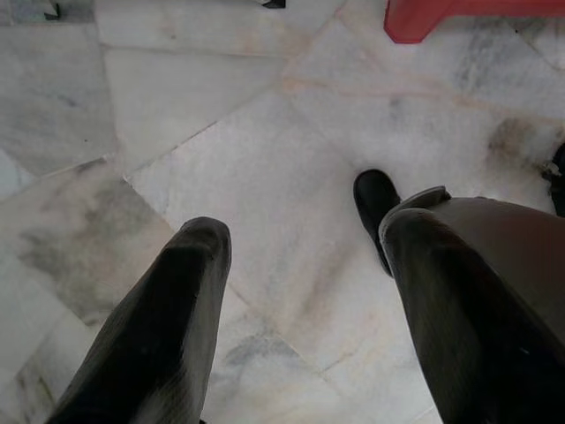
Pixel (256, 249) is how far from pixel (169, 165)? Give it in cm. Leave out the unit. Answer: 22
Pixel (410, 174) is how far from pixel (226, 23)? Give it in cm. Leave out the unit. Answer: 40
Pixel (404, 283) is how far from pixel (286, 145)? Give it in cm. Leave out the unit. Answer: 55
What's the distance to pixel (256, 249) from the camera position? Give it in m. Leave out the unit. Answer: 0.67
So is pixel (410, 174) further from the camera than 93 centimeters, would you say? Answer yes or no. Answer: no
